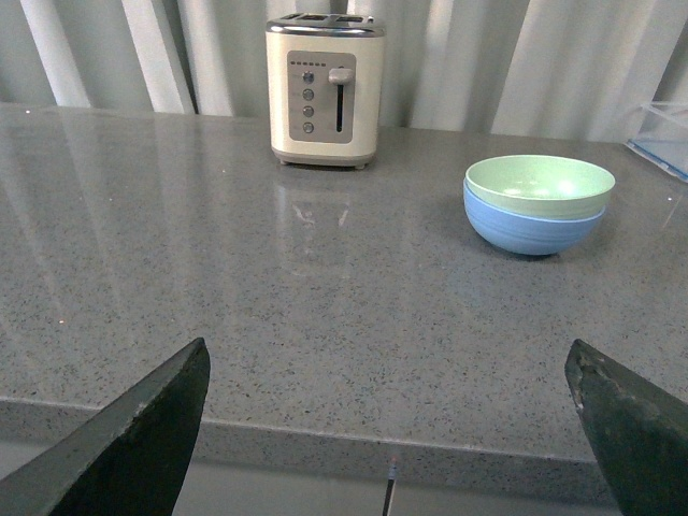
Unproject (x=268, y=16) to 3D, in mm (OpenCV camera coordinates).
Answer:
(-130, -428, 735)

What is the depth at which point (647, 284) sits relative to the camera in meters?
0.39

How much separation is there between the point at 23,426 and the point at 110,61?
0.76 m

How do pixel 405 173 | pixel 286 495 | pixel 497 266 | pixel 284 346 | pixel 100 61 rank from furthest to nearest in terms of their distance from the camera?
1. pixel 100 61
2. pixel 405 173
3. pixel 497 266
4. pixel 284 346
5. pixel 286 495

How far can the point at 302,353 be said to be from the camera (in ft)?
0.99

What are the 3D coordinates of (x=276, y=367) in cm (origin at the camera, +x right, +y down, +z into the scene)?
(-4.5, 7.0, 29.2)

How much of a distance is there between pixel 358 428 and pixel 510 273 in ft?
0.73

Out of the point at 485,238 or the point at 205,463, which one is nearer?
the point at 205,463

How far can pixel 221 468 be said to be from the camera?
0.876 ft

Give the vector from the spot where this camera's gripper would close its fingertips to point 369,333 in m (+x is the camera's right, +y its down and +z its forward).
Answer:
(0.010, 0.031, 0.221)

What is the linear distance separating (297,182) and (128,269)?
10.15 inches

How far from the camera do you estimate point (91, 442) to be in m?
0.07

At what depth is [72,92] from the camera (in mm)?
832

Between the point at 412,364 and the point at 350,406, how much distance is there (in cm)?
5.6

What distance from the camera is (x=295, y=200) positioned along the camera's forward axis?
524mm

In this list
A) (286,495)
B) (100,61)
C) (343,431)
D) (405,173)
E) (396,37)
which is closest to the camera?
(343,431)

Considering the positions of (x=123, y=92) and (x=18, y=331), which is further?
(x=123, y=92)

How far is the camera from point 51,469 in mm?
61

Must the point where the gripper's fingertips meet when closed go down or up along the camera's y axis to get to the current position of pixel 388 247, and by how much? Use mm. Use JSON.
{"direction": "up", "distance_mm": 38}

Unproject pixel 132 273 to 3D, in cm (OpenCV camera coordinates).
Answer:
(-18.8, 0.8, 38.0)

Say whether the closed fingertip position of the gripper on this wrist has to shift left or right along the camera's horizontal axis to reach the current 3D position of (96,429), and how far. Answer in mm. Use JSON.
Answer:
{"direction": "left", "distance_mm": 49}

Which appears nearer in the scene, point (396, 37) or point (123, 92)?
point (396, 37)

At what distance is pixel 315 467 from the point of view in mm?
261

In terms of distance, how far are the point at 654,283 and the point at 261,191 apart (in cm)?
43.3

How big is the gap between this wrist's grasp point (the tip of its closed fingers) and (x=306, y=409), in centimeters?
17.9

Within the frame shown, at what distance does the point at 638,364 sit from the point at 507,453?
138 mm

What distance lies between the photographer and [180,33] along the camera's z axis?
777 mm
